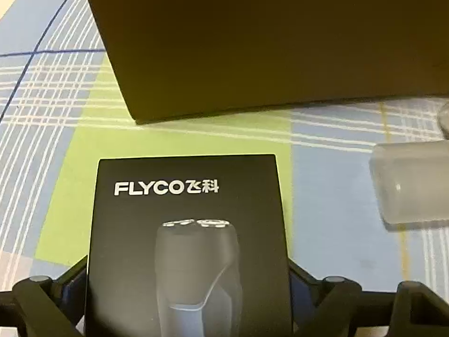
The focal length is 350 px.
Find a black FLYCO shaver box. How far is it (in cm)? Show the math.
Position in the image: (189, 253)
Edge pixels: (88, 260), (286, 254)
Size in pixels = √((286 − 88)² + (260 − 254)²) = 198 px
True size ≈ 7.5 cm
Distance from the camera = focal length × true size ÷ size in pixels = 350 × 7.5 ÷ 198 = 13.3 cm
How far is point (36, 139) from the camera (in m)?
0.235
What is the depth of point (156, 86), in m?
0.200
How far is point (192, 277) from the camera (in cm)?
12.2
